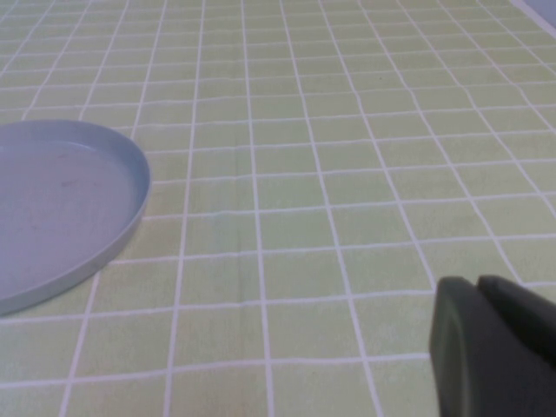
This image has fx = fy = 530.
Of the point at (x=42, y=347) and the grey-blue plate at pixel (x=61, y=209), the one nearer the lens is the point at (x=42, y=347).
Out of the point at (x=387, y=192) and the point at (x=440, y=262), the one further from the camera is the point at (x=387, y=192).
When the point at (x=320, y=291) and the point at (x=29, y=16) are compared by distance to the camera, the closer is the point at (x=320, y=291).
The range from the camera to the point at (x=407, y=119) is 17.2 in.
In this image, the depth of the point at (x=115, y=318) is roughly 11.6 in.
